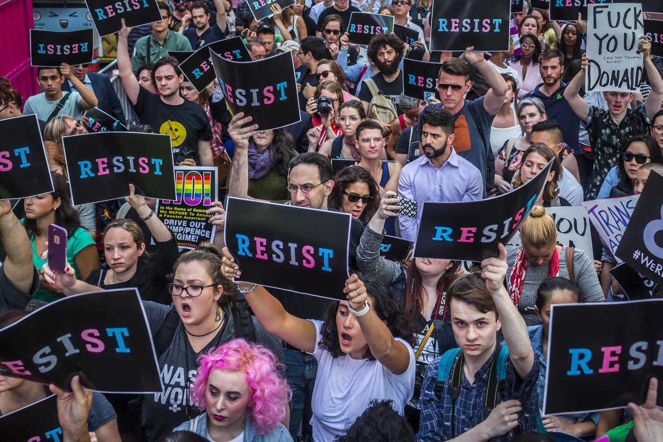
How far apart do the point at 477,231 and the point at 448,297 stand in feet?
1.71

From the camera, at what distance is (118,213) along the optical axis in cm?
579

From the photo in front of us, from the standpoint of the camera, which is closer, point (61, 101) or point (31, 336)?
point (31, 336)

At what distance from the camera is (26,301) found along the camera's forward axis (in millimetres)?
4219

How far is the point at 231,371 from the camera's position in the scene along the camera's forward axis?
3.30 metres

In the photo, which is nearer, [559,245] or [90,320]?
[90,320]

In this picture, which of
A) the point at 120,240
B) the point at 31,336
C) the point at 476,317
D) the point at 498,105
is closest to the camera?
the point at 31,336

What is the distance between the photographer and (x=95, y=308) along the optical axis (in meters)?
2.98

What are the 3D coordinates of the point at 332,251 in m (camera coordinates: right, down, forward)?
(0.01, 0.14, 3.31)

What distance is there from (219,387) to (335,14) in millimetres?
8222

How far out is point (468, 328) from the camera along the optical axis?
3412 millimetres

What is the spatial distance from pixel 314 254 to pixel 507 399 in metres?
1.05

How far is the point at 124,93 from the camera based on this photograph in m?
9.63

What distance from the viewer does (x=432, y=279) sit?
439 cm

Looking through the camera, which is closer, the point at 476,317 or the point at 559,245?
the point at 476,317

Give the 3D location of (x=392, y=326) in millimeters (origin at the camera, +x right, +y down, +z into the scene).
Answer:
(309, 535, 3779)

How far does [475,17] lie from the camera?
6551 millimetres

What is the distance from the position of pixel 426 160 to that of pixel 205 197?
1677 mm

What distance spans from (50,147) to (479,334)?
3.98 m

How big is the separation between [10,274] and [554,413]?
9.69 ft

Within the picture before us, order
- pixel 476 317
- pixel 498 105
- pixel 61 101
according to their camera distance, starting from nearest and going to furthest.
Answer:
pixel 476 317
pixel 498 105
pixel 61 101

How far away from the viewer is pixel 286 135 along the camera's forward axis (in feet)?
20.6

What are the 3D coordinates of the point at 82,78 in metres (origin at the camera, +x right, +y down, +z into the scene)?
(-2.89, -1.66, 8.68)
